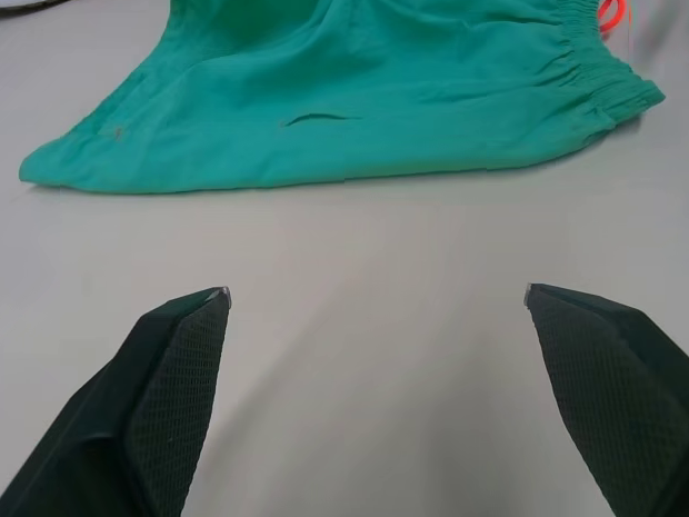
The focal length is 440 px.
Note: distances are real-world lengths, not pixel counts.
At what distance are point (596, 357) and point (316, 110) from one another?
21.5cm

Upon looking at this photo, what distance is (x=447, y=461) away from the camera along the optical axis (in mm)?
115

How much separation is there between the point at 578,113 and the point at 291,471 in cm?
21.8

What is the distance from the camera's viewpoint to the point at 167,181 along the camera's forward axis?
234 mm

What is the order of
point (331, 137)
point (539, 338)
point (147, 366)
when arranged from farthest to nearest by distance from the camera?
point (331, 137) > point (539, 338) > point (147, 366)

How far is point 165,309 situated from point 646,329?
0.271 feet

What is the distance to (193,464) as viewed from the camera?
7.7 centimetres

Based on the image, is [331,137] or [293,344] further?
[331,137]

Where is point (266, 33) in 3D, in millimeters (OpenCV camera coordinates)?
(-56, -162, 315)

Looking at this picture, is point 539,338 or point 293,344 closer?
point 539,338

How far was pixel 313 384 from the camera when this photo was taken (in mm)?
149

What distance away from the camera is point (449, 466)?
114 millimetres

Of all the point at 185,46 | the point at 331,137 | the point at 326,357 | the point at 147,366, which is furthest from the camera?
the point at 185,46

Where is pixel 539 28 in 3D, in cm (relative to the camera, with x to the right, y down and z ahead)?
(12.0, -14.2, 26.7)

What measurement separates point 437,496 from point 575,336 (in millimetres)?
58

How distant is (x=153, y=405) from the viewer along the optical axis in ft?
0.207

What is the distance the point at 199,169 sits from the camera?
234mm

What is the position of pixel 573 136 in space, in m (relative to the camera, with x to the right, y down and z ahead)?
(0.113, -0.060, 0.215)

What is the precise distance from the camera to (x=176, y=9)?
32.3 cm

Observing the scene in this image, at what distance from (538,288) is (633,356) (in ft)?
0.113

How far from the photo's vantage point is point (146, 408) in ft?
0.201

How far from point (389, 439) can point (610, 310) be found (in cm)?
7.6
